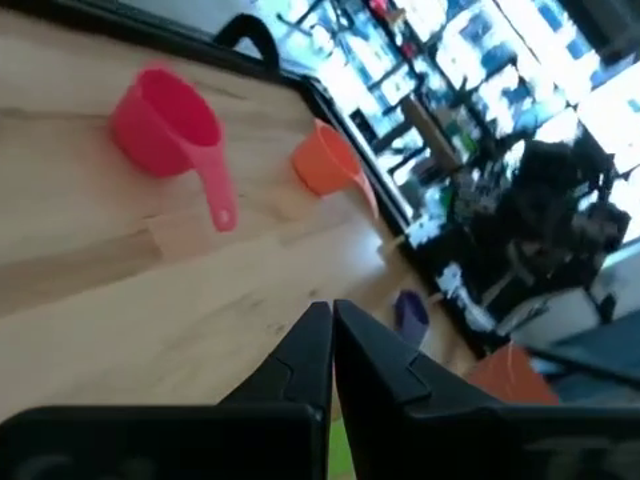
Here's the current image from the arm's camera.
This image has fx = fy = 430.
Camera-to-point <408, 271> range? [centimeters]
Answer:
70.5 centimetres
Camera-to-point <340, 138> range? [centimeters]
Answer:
60.9 centimetres
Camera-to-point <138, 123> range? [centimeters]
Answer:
33.1 centimetres
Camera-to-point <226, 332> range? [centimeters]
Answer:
34.3 centimetres
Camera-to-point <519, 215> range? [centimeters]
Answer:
55.9 centimetres
